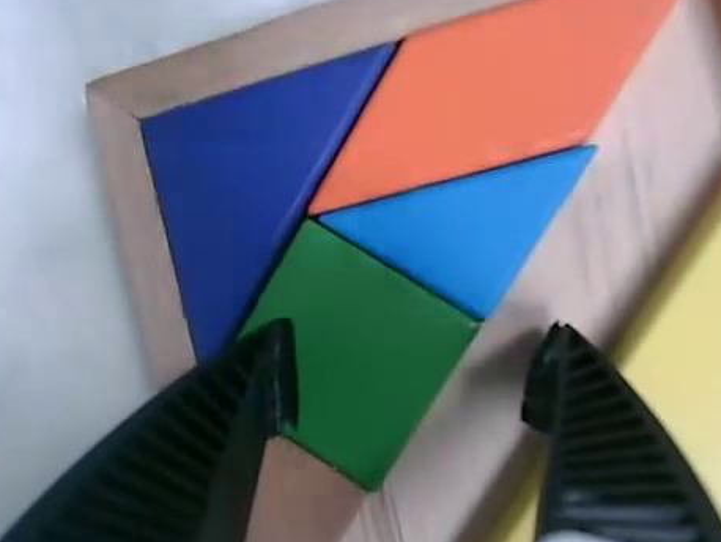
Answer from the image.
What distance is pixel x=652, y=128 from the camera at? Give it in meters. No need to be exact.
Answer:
0.15 metres
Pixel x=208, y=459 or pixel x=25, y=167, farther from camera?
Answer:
Pixel x=25, y=167
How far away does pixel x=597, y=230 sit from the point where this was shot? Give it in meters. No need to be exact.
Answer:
0.15 metres
